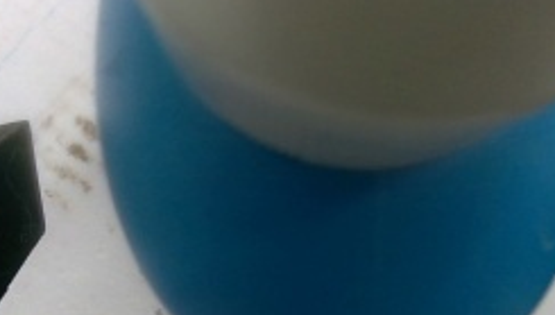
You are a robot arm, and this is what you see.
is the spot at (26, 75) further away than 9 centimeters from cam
yep

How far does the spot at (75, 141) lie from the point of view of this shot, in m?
0.212 meters

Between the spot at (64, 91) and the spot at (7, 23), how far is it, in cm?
4.7 centimeters

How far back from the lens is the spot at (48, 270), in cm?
20.0 centimeters

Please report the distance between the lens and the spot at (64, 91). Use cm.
21.6 centimeters

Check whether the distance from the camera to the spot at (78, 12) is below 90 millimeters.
nope

